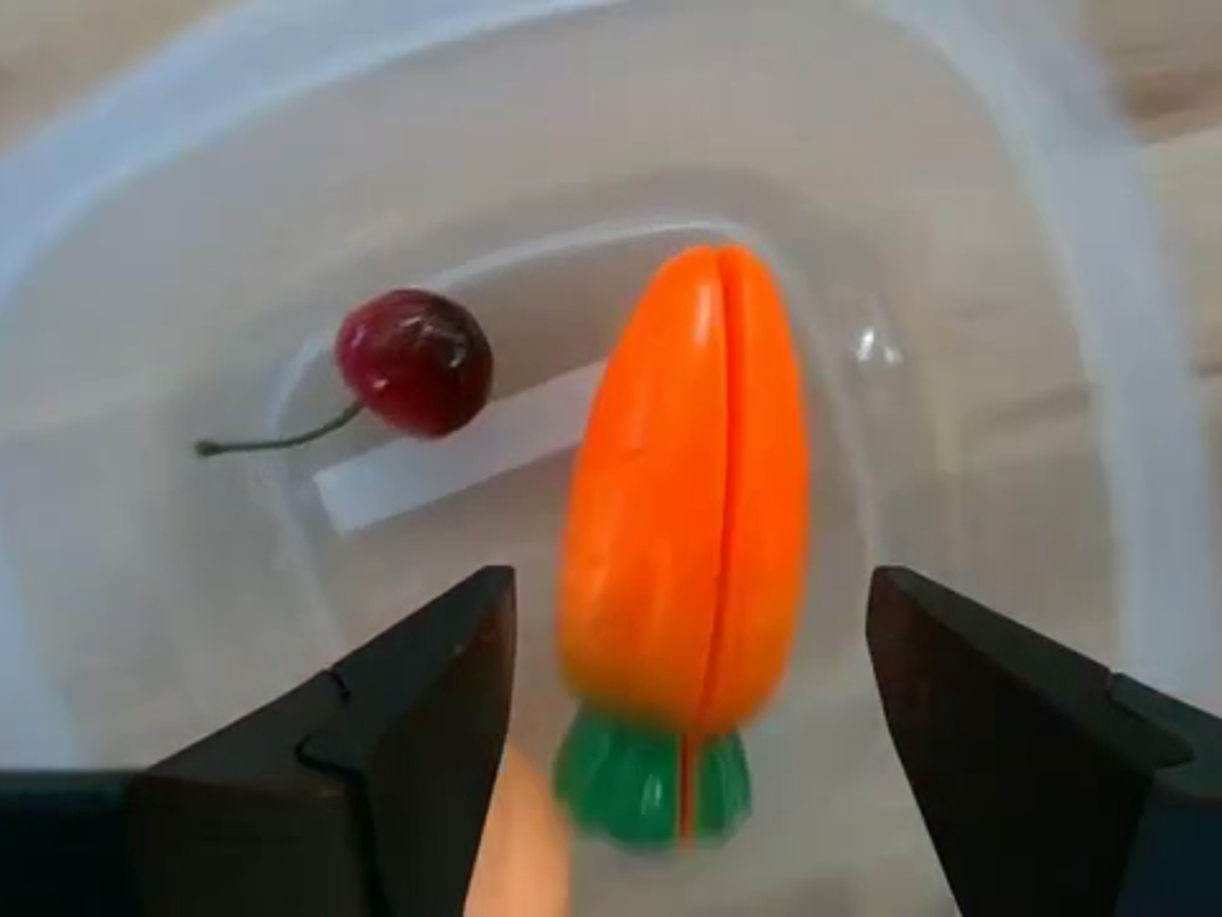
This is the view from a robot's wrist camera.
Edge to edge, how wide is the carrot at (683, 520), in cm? roughly 3.2 cm
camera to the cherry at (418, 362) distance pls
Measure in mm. Around 127 mm.
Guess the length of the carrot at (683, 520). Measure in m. around 0.085 m
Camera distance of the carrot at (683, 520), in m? 0.106 m, roughly.
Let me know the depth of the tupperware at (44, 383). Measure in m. Depth: 0.148 m.
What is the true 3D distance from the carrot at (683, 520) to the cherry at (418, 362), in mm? ~50 mm
